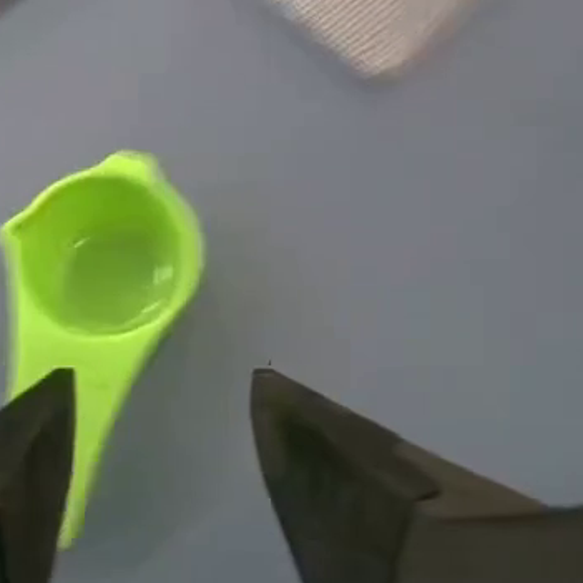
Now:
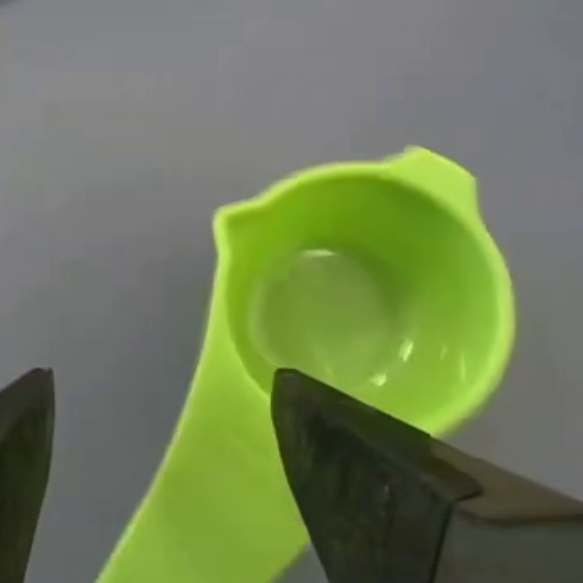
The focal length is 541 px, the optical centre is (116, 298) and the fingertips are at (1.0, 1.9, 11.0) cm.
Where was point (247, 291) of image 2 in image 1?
[46, 272]
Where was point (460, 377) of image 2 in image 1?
[180, 283]
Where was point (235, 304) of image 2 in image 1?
[35, 281]
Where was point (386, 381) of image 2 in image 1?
[157, 304]
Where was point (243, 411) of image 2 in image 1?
[56, 339]
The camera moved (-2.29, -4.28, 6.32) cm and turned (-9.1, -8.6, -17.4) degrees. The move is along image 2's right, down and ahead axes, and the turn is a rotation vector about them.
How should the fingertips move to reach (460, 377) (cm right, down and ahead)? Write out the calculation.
Same point in image 1: (180, 283)
Lens distortion: small
Corrected for the turn = (180, 283) rotated by (9.1, 8.6, 17.4) degrees = (280, 229)
Shift in x = 280 - 460 = -180 px
Pixels from centre = 280 - 116 = 164 px
Depth = (focal length × move right - pixels from centre × move ahead) / shift = (541 × (-2.29) - 164 × 6.32) / (-180) = (-1238.89 - 1036.48) / (-180) = -2275.37 / (-180) = 12.6 cm
Right of the camera = (x - centre x) × depth / focal length = (460 - 116) × 12.6 / 541 = 8.0 cm
Down from the camera = (y - centre y) × depth / focal length = (377 - 298) × 12.6 / 541 = 1.8 cm
Offset = (right, down, depth) - fingertips = (8.0, 1.8, 12.6) - (1.0, 1.9, 11.0) = (7.0, -0.1, 1.6) cm
Would closing now pinch that exact spot? no
